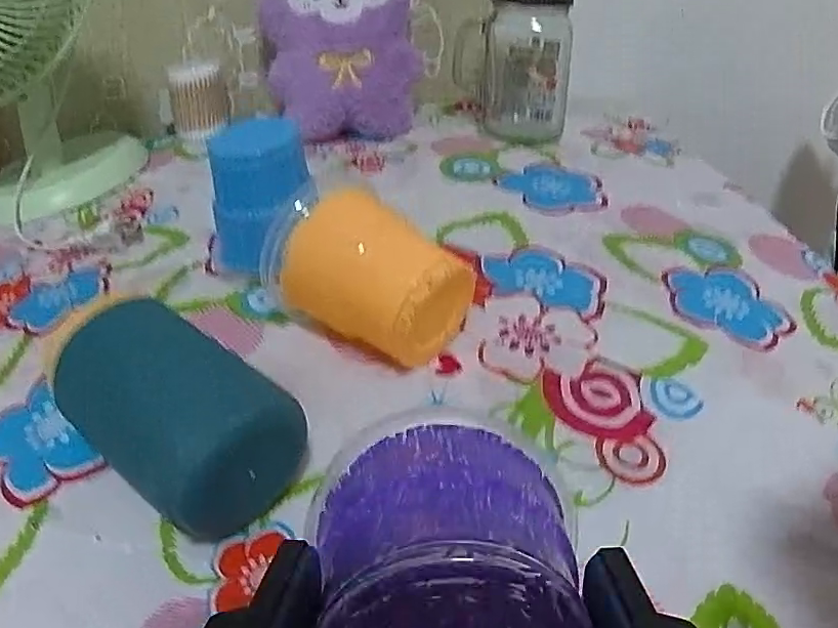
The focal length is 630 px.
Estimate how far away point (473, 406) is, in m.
0.28
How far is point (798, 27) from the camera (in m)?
0.62
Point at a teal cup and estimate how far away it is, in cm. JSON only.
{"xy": [180, 416], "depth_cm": 19.9}
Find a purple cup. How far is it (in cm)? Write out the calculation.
Pixel: (452, 611)
Edges: (325, 605), (583, 605)
Size in pixels = 583 − 325 = 258 px
True size ≈ 4.3 cm
Distance from the camera = focal length × true size / size in pixels = 630 × 4.3 / 258 = 10.5 cm
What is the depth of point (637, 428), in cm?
26.7
